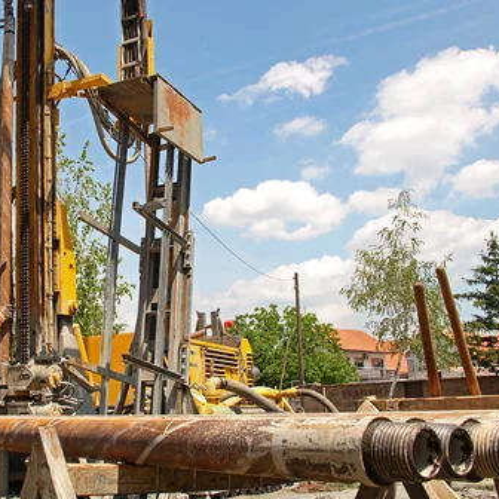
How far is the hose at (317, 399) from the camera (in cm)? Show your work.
Edge pixels: (296, 388), (338, 411)
Physical size ≈ 37.1 cm
Size in the image = √((338 − 296)² + (411 − 388)²) = 48 px
Focal length ≈ 780 px
Depth = focal length × physical size ÷ size in the image = 780 × 37.1 ÷ 48 = 602.9 cm
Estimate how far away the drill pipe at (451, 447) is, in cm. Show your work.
Edge pixels: (447, 423), (461, 478)
Physical size ≈ 15.8 cm
Size in the image = √((461 − 447)² + (478 − 423)²) = 57 px
Depth = focal length × physical size ÷ size in the image = 780 × 15.8 ÷ 57 = 216.2 cm
